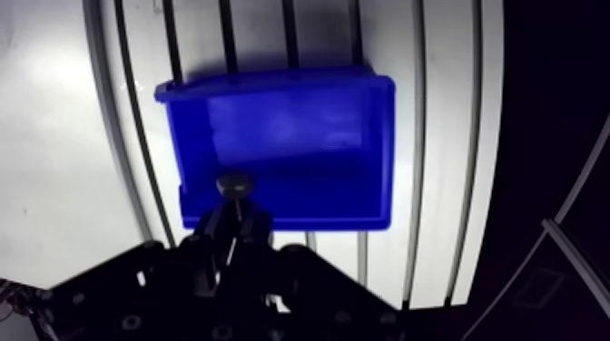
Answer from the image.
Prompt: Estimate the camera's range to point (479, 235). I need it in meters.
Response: 0.310 m

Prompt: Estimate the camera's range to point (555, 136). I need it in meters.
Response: 1.143 m

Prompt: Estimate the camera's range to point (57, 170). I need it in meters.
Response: 0.314 m

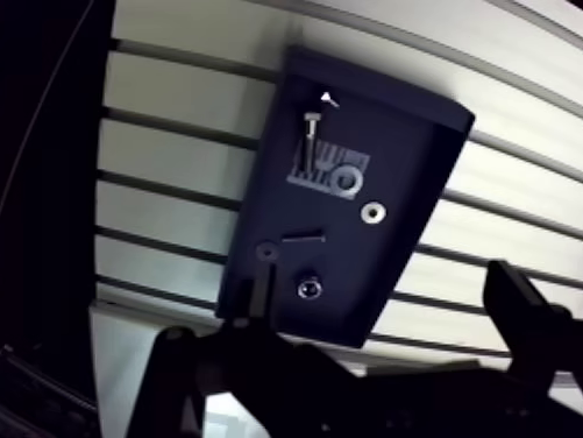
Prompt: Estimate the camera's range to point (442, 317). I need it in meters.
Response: 0.383 m

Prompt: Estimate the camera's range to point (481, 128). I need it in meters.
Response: 0.298 m

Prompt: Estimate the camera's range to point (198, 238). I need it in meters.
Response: 0.343 m

